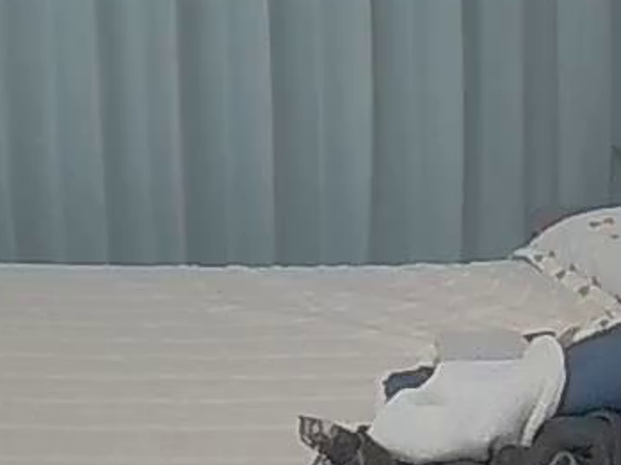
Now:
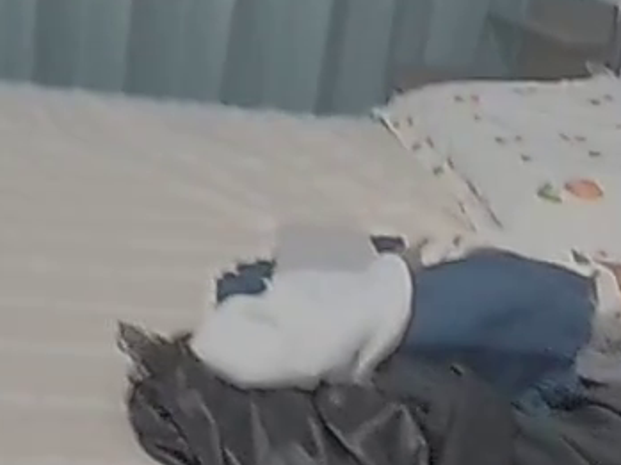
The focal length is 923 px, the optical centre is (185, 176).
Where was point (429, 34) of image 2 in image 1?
[560, 177]
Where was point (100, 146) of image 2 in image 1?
[261, 307]
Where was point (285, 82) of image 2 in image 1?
[430, 238]
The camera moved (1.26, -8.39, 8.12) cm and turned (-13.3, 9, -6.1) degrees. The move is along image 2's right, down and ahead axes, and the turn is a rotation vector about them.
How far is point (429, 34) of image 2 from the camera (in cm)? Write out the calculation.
Match in image 1: (560, 177)
Lens distortion: too large to triangulate
Depth: about 195.7 cm
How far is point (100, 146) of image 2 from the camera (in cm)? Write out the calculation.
Match in image 1: (261, 307)
Lens distortion: small
Without the rotation = (261, 307) rotated by (13.3, -9, 6.1) degrees = (112, 91)
Parallax in y = 91 - 146 = -55 px
Pixels from centre = 91 - 176 = -85 px
Depth = (focal length * move down - pixels from centre * move ahead) / parallax = (923 * (-8.39) - (-85) * 8.12) / (-55) = (-7743.97 - (-690.2)) / (-55) = -7053.77 / (-55) = 128.3 cm
